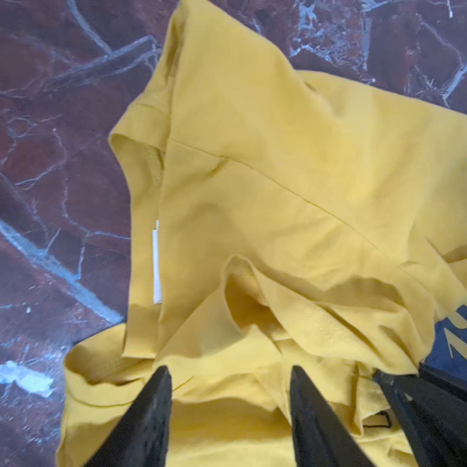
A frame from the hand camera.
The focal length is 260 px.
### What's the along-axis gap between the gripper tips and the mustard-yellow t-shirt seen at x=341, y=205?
about 0.092 metres

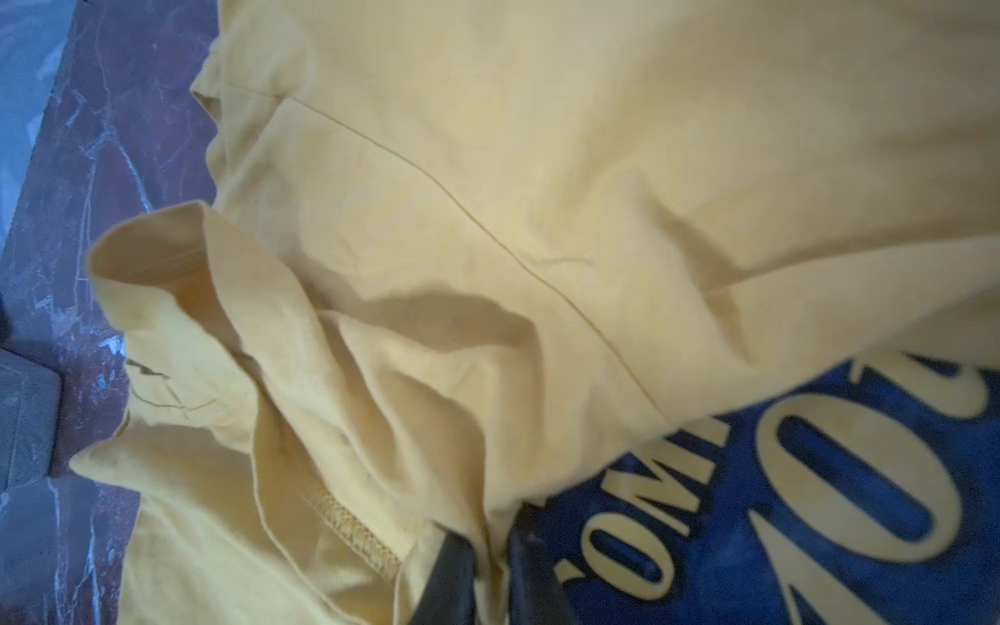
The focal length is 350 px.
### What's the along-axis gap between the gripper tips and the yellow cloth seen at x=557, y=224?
about 0.031 metres

